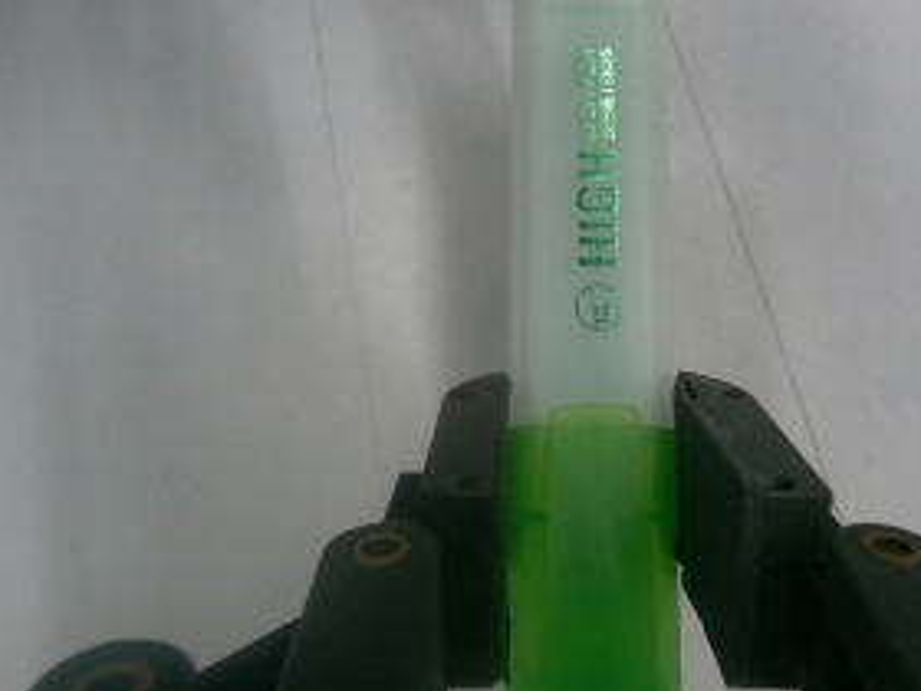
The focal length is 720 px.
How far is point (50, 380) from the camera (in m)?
0.15
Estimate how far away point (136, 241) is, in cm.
16.4
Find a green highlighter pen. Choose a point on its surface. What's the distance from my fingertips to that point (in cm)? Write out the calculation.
Where the fingertips would meet: at (584, 435), depth ~ 11.2 cm
Green highlighter pen: at (593, 590), depth ~ 8.2 cm
Ahead = object depth - fingertip depth = 8.2 - 11.2 = -3.0 cm
Right of the fingertips ~ -0.1 cm
Down from the fingertips ~ 1.6 cm
Straight-line distance = sqrt(ahead**2 + right**2 + down**2) = sqrt((-3.0)**2 + (-0.1)**2 + 1.6**2) = 3.4 cm
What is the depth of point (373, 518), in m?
0.15
